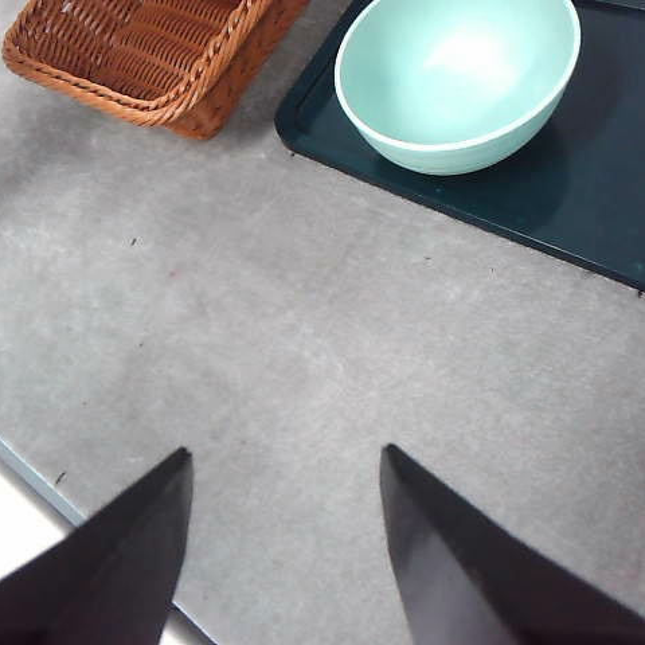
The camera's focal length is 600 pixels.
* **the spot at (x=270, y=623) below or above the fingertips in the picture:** below
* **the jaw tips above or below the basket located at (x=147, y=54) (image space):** below
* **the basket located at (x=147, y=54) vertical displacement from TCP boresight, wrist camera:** 9.4 cm up
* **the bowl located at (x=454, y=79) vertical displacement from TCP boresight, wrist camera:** 7.5 cm up
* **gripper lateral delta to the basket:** 10.3 cm left
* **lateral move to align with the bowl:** 10.2 cm right
